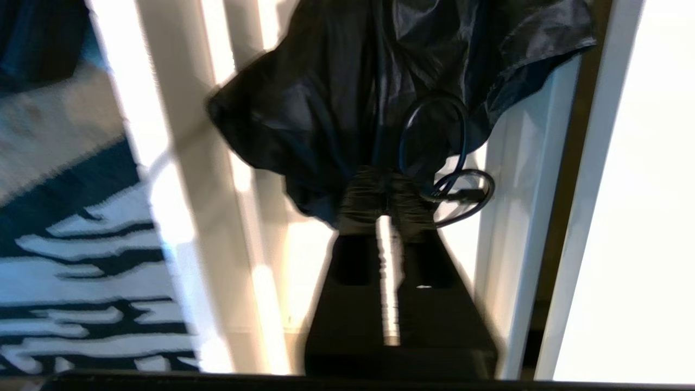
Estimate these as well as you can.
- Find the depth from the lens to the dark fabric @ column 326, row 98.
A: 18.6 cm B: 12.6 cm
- A
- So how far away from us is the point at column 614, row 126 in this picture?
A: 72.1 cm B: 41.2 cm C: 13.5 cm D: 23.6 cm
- C
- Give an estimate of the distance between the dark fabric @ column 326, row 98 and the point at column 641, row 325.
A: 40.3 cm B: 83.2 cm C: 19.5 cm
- C
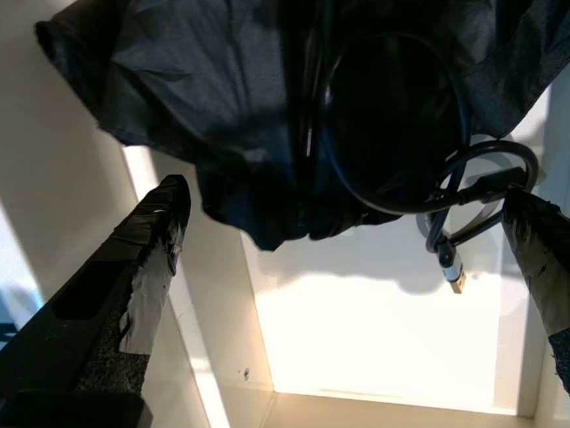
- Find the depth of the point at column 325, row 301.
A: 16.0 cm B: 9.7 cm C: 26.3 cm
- C
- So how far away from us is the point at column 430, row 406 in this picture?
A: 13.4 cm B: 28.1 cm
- B
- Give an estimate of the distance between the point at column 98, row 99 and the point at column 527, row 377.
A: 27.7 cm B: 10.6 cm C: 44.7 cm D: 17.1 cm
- A
